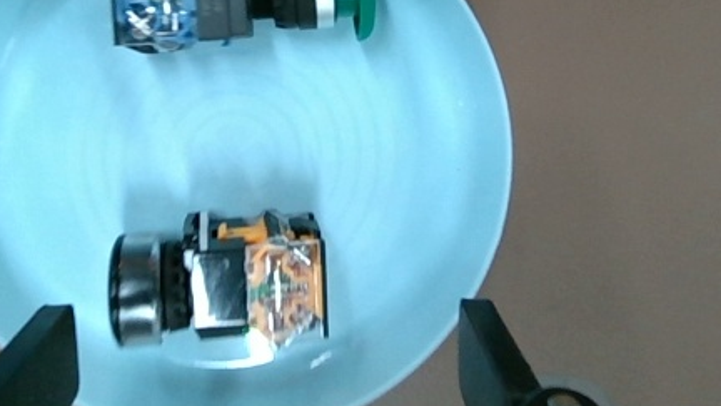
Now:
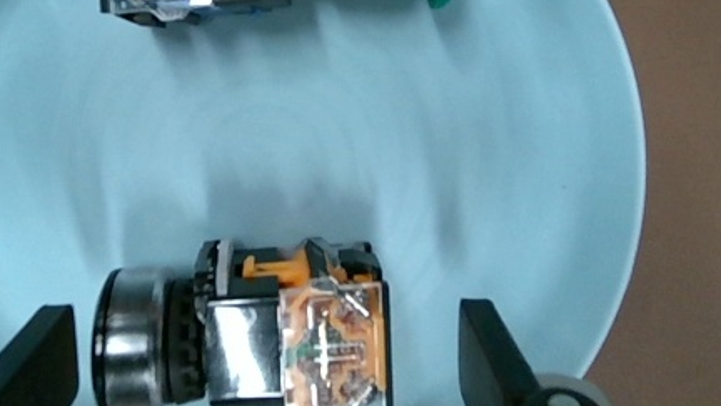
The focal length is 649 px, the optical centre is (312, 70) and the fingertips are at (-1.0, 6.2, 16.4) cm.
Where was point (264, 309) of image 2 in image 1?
[234, 260]
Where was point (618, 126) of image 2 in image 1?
[494, 125]
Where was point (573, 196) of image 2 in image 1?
[465, 175]
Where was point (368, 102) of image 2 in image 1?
[311, 108]
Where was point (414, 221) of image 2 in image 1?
[347, 194]
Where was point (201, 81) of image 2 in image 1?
[184, 92]
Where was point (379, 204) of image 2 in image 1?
[320, 183]
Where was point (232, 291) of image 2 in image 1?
[211, 248]
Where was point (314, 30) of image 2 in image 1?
[271, 54]
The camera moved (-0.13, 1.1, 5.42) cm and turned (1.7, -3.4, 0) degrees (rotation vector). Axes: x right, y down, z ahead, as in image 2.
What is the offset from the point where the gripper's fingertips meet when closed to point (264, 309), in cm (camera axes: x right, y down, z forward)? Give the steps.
In image 1: (234, 260)
Lens distortion: small
Without the rotation = (234, 260) rotated by (-1.7, 3.4, 0) degrees = (272, 280)
Parallax in y = 280 - 309 = -29 px
Pixels from centre = 280 - 70 = 210 px
Depth = (focal length · move down - pixels from centre · move ahead) / parallax = (649 · 1.1 - 210 · 5.42) / (-29) = (713.9 - 1138.2) / (-29) = -424.3 / (-29) = 14.6 cm
Right of the camera = (x - centre x) · depth / focal length = (264 - 312) · 14.6 / 649 = -1.1 cm
Down from the camera = (y - centre y) · depth / focal length = (309 - 70) · 14.6 / 649 = 5.4 cm
From the fingertips = (right, down, depth) - fingertips = (-1.1, 5.4, 14.6) - (-1.0, 6.2, 16.4) = (-0.1, -0.8, -1.8) cm
Is that point where the fingertips would close? yes
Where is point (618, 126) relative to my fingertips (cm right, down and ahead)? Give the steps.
In image 1: (494, 125)
Lens distortion: small
Without the rotation = (494, 125) rotated by (-1.7, 3.4, 0) degrees = (537, 146)
Parallax in x = 537 - 618 = -81 px
Pixels from centre = 537 - 312 = 225 px
Depth = (focal length · move right - pixels from centre · move ahead) / parallax = (649 · (-0.13) - 225 · 5.42) / (-81) = (-84.37 - 1219.5) / (-81) = -1303.87 / (-81) = 16.1 cm
Right of the camera = (x - centre x) · depth / focal length = (618 - 312) · 16.1 / 649 = 7.6 cm
Down from the camera = (y - centre y) · depth / focal length = (126 - 70) · 16.1 / 649 = 1.4 cm
From the fingertips = (right, down, depth) - fingertips = (7.6, 1.4, 16.1) - (-1.0, 6.2, 16.4) = (8.6, -4.8, -0.3) cm
Is that point where the fingertips would close? no
